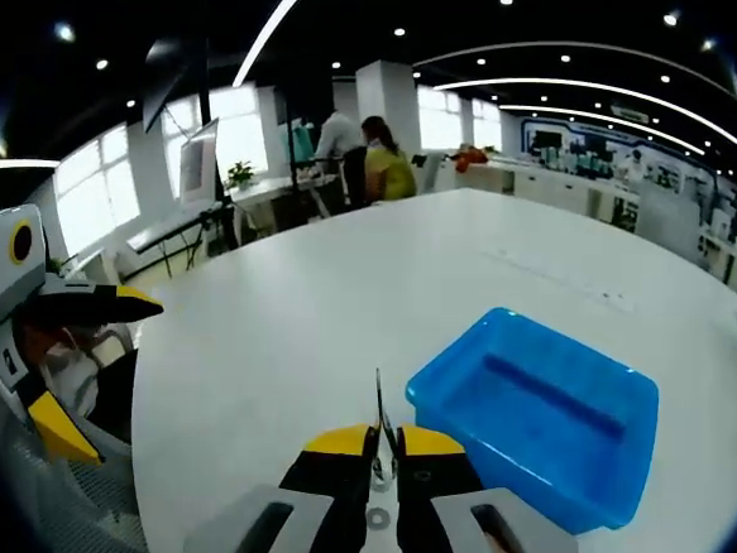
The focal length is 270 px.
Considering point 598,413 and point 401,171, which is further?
point 401,171

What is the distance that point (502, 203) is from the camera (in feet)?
2.540

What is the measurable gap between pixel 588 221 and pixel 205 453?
996 millimetres

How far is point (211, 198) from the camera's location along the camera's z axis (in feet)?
1.953

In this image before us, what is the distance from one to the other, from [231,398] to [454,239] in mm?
462

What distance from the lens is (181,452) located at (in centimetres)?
14.9

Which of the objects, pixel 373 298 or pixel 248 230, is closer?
pixel 373 298

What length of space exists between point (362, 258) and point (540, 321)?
303 millimetres

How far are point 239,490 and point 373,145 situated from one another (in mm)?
1856

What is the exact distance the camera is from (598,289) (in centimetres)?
29.7

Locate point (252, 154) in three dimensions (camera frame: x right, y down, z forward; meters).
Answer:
(-1.926, -2.032, 3.790)

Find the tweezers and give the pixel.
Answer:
[382,421]

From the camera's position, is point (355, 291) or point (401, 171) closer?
point (355, 291)

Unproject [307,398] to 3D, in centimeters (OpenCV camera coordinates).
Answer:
(-5.3, 10.4, 20.8)

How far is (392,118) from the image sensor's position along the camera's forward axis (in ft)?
11.567

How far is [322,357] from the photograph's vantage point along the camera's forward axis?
0.827 ft

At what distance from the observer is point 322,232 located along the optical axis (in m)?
0.628

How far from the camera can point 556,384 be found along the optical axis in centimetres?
16.9
